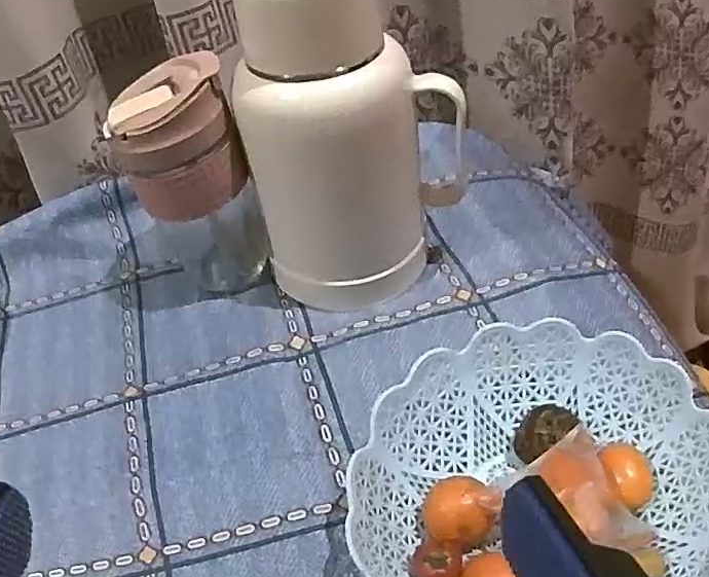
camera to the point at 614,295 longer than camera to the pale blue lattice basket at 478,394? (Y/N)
Y
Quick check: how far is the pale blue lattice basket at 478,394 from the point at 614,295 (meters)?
0.161 meters
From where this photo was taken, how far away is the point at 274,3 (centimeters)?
32.8 centimeters
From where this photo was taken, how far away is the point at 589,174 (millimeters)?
816 millimeters
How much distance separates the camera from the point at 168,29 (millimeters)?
477 millimeters
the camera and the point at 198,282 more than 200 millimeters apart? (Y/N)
Y
